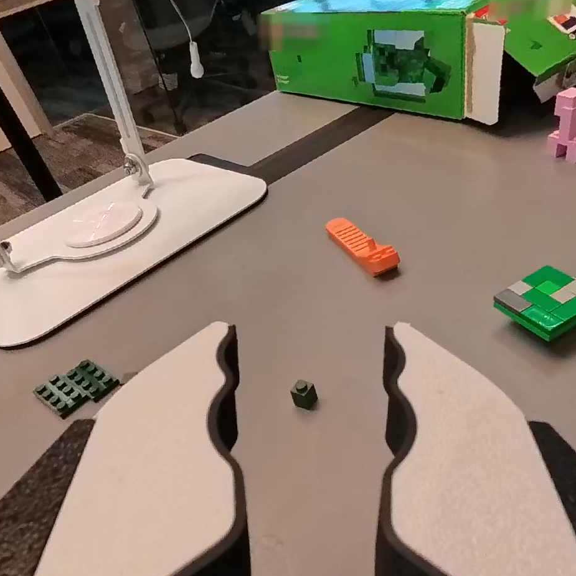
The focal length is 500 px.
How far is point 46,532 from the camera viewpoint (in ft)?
0.226

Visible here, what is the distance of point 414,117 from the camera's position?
46.2cm

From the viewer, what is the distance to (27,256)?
15.78 inches

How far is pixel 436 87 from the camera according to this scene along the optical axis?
430mm

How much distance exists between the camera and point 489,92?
1.247 feet

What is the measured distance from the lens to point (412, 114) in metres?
0.470

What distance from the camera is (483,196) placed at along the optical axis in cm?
32.8

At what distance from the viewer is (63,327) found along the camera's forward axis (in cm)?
32.0

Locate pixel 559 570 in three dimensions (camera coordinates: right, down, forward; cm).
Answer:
(3.6, 3.8, 6.0)

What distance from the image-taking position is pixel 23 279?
0.376 m

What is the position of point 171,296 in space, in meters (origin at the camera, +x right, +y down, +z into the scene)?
(-0.072, 0.009, 0.319)
